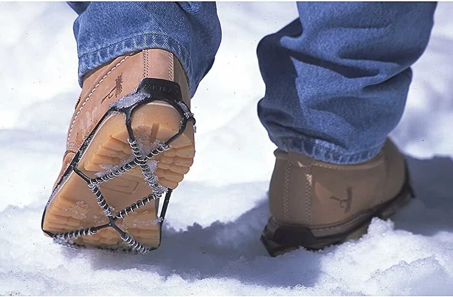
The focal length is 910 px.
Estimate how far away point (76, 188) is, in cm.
100.9
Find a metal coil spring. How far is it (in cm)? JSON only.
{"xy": [137, 205], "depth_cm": 103.2}
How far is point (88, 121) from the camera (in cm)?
101.0
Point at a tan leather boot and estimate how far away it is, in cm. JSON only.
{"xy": [123, 154], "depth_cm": 96.8}
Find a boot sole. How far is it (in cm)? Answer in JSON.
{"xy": [125, 186], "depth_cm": 101.4}
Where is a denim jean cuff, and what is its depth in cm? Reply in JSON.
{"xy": [132, 47], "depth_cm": 99.7}
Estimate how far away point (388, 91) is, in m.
1.082
